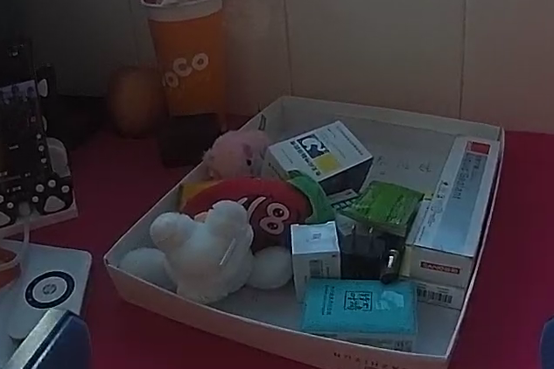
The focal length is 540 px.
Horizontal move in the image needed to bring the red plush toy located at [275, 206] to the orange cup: left.
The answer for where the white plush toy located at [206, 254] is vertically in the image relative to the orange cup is down.
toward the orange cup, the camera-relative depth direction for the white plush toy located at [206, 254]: farther
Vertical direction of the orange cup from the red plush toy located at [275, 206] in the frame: up
